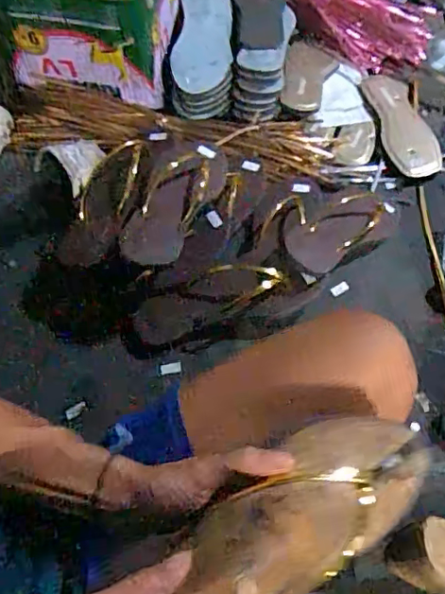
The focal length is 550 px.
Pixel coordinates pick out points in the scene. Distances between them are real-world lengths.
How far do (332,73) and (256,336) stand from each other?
1.703ft

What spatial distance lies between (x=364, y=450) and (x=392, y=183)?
57.0 cm

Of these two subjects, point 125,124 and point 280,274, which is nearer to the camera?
point 280,274

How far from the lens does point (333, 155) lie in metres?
0.862

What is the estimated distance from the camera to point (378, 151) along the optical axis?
87.1cm

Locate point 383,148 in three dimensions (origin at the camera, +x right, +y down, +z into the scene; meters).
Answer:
(0.261, -0.240, 0.868)

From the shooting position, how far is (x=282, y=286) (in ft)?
2.197

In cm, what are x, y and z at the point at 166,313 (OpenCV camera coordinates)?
(-6.8, 2.0, 69.8)

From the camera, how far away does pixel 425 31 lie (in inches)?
39.08

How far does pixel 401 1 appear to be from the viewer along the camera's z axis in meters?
1.022

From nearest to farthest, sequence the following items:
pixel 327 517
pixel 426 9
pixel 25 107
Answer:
pixel 327 517
pixel 25 107
pixel 426 9

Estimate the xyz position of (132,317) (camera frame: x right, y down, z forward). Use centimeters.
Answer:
(-11.1, 2.5, 70.5)

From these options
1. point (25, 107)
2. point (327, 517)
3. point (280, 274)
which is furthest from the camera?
point (25, 107)

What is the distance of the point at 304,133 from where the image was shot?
86.8cm

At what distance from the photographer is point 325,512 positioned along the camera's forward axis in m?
0.335

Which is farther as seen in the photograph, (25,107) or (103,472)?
(25,107)

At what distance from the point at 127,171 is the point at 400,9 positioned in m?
0.648

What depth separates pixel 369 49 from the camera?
97.6cm

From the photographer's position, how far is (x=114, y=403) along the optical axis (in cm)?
69.4

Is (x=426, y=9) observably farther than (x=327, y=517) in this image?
Yes

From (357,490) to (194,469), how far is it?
111mm

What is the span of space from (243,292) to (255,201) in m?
0.157

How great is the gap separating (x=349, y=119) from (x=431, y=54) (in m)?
0.243
